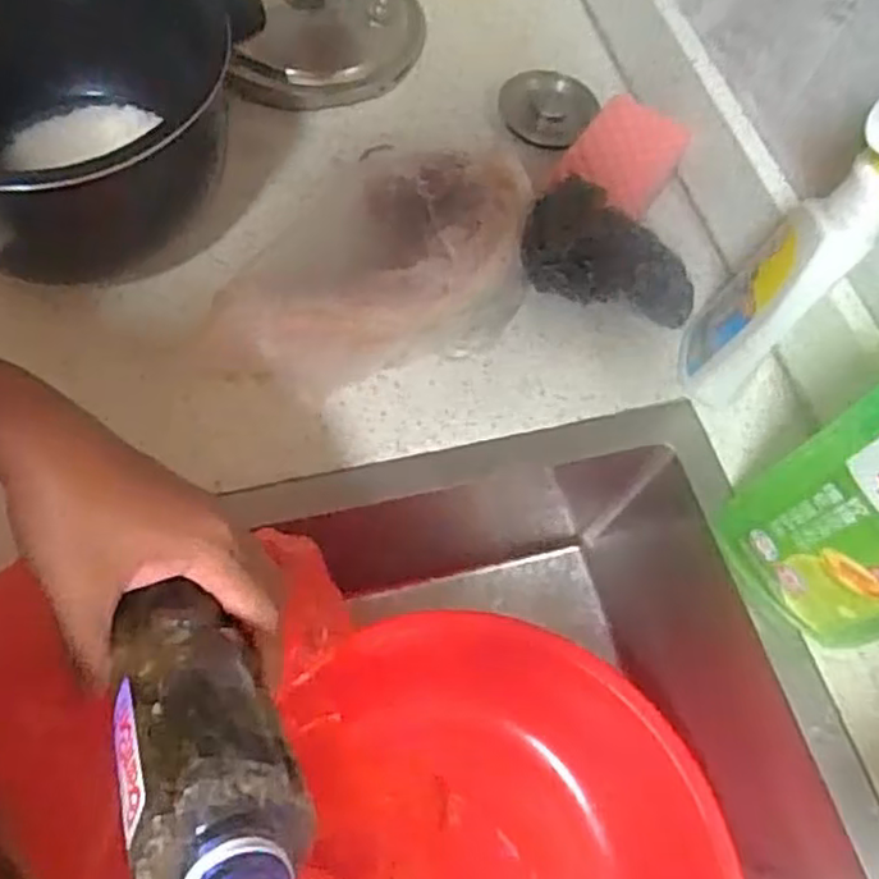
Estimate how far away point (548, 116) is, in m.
0.708
